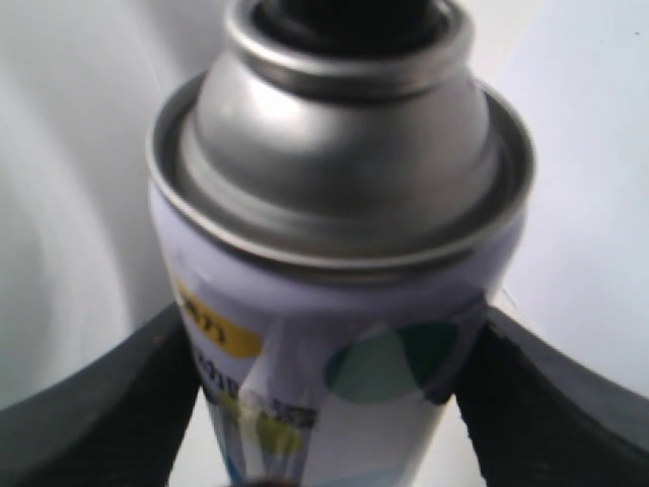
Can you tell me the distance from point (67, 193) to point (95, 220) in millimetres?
65

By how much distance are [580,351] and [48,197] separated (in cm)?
77.3

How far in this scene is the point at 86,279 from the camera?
87.8 centimetres

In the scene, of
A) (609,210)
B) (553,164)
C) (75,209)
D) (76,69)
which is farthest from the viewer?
(75,209)

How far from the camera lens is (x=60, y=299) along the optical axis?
882mm

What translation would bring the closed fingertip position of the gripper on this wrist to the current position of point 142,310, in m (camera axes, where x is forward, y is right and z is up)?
(0.842, -0.347, -0.140)

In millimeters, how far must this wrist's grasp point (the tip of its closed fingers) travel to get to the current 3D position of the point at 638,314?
132

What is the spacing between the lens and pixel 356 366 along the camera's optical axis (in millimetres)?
85

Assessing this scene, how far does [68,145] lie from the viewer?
728mm

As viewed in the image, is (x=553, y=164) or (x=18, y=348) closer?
(x=553, y=164)

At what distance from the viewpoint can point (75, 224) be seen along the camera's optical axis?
0.81 m

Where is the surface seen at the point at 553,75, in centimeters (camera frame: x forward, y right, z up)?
(23.2, 10.6, 6.7)

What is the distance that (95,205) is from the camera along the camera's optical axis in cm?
80.1

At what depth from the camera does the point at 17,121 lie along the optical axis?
68.5 cm

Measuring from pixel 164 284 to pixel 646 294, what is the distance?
0.88m

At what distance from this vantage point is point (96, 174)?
0.77 metres

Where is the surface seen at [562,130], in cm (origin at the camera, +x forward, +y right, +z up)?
(22.4, 10.6, 4.0)

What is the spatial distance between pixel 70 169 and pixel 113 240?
0.494 feet

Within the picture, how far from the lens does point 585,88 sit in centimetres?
21.7

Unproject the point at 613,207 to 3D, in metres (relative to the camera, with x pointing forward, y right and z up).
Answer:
(0.199, 0.114, 0.005)

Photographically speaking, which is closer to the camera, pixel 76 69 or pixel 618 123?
pixel 618 123

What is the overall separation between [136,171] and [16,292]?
30.2cm

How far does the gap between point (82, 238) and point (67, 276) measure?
0.08 metres

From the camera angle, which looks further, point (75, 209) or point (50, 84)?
point (75, 209)

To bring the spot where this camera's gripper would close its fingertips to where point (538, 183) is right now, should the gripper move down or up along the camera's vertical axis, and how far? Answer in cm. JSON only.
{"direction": "up", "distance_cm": 4.9}

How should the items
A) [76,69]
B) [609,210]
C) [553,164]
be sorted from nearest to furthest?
[609,210] → [553,164] → [76,69]

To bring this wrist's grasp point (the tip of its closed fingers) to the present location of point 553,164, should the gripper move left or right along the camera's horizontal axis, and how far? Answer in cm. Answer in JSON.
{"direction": "right", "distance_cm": 10.2}
